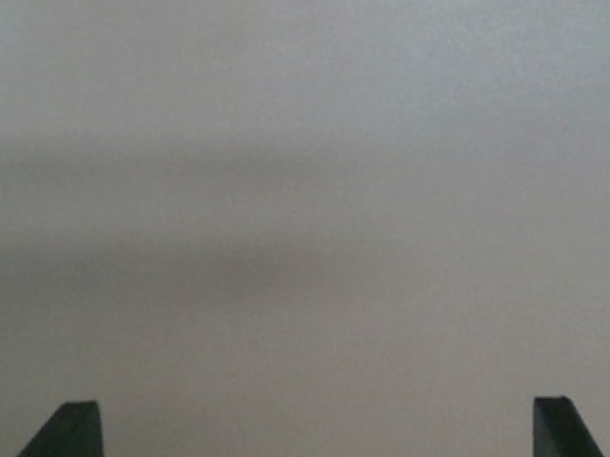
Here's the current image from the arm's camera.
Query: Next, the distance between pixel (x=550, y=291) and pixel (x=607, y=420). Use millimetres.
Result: about 125 mm
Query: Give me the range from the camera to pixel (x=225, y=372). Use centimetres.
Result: about 64.3 cm
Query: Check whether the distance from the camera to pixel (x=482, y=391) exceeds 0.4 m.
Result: yes
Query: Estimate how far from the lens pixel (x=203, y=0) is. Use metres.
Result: about 0.579 m
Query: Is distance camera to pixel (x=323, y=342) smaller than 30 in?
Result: yes
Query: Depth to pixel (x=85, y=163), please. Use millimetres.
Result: about 615 mm
